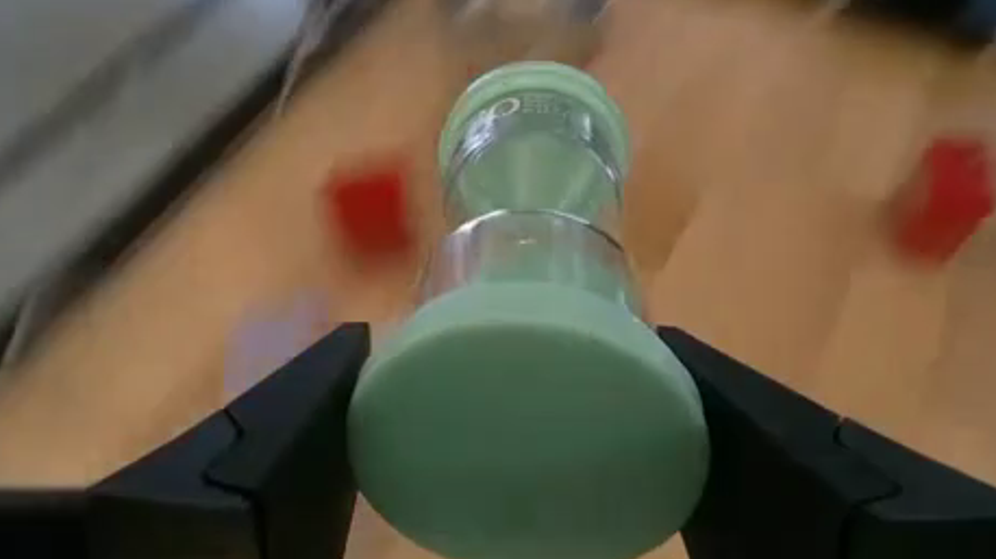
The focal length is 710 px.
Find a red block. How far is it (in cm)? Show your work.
Location: (947, 196)
Endpoints: (912, 254), (981, 144)
Size in pixels = sqrt((981 - 912)^2 + (254 - 144)^2) = 130 px
True size ≈ 6.7 cm
Depth = focal length * true size / size in pixels = 710 * 6.7 / 130 = 36.6 cm
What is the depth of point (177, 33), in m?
1.973
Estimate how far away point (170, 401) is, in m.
0.380
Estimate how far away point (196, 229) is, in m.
0.449
